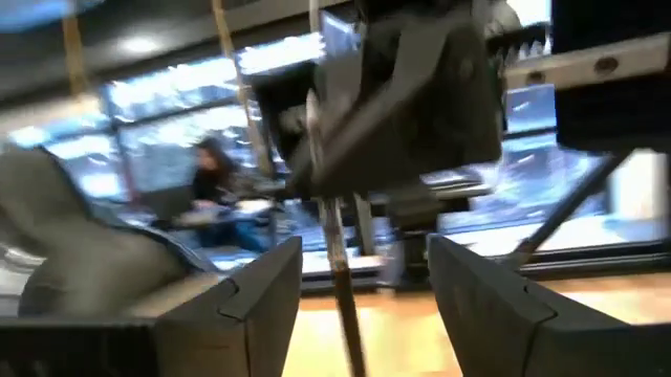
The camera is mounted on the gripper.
### What distance is pixel (58, 79) from the camera at?
about 9.4 feet

### How far are pixel (396, 91) and pixel (275, 132) from each other?
about 0.3 feet

### Now find how far pixel (166, 196) is from pixel (59, 48).
about 5.7 feet

